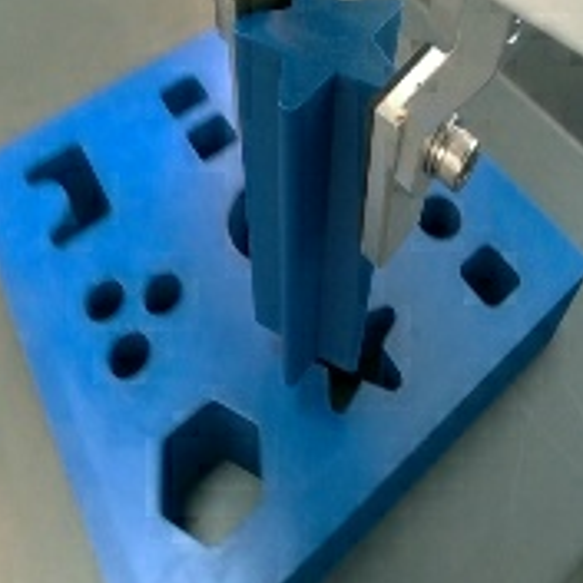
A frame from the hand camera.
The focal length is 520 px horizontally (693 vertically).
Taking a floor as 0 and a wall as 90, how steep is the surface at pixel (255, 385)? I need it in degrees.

~1°

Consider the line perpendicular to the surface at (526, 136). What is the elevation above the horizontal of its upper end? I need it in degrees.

~90°

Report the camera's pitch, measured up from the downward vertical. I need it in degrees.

~34°

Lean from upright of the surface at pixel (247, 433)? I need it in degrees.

~2°

